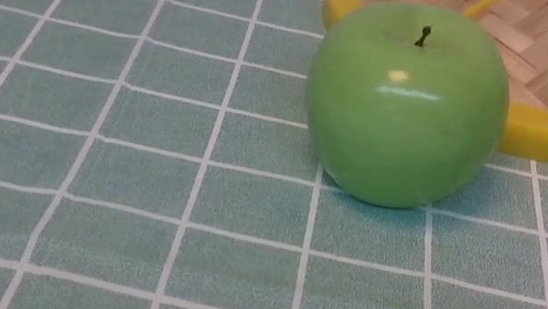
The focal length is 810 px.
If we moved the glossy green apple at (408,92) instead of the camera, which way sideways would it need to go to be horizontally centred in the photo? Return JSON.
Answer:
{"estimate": "left"}
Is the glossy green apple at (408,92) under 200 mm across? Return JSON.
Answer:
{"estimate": true}
